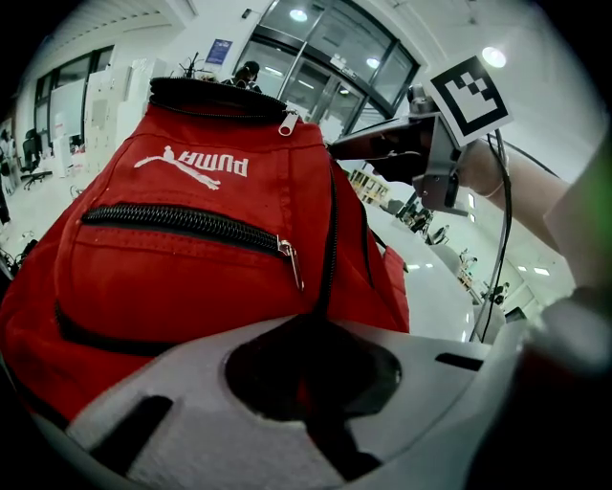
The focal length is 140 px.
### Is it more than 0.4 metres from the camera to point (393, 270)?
no

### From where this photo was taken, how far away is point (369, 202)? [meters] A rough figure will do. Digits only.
2.4

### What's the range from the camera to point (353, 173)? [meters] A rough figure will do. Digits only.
2.4

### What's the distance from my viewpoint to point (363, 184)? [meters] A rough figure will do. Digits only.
2.2

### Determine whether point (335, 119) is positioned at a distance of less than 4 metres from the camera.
yes

